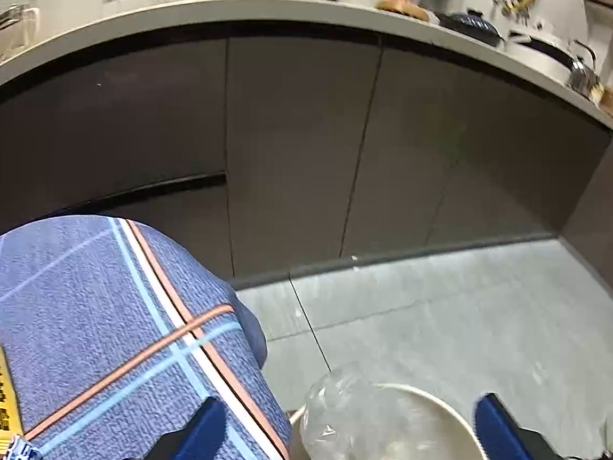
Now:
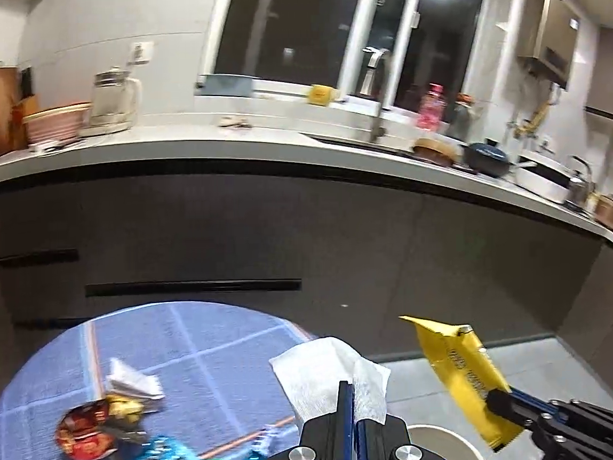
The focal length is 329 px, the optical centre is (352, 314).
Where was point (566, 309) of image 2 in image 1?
[570, 208]
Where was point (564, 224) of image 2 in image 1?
[567, 105]
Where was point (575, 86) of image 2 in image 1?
out of view
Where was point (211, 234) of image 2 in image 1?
[98, 136]
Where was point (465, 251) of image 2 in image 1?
[446, 123]
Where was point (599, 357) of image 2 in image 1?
[609, 266]
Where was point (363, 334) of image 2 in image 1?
[320, 234]
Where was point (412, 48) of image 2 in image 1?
out of view
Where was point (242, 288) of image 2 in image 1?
[150, 196]
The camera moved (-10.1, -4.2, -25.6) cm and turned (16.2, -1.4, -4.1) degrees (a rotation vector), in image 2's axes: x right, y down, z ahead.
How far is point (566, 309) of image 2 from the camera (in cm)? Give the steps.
In image 1: (570, 208)
Lens distortion: too large to triangulate
Depth ≈ 170.4 cm
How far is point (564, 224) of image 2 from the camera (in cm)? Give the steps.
In image 1: (567, 105)
Lens distortion: too large to triangulate
Depth ≈ 125.6 cm
